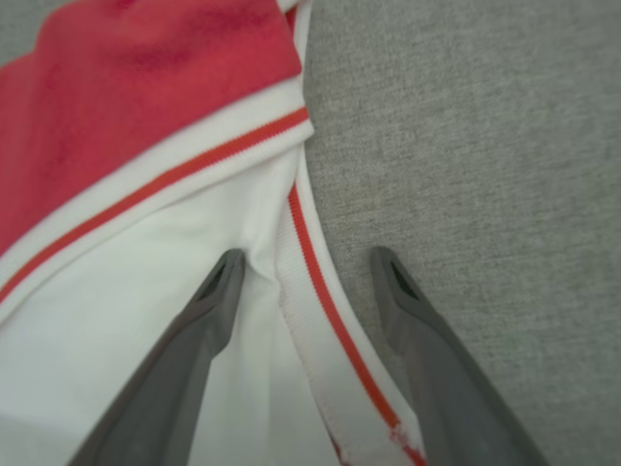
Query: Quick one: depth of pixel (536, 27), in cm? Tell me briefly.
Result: The z-distance from the camera to pixel (536, 27) is 9.2 cm.
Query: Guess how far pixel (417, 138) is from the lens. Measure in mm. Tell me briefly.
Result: Pixel (417, 138) is at a depth of 94 mm.
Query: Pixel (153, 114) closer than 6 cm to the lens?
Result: no
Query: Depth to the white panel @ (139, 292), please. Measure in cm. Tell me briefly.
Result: In camera coordinates, the white panel @ (139, 292) has a depth of 9.6 cm.
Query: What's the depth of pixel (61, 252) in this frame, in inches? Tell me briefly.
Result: The distance from the camera to pixel (61, 252) is 3.7 in.
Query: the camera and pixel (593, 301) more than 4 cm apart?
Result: yes
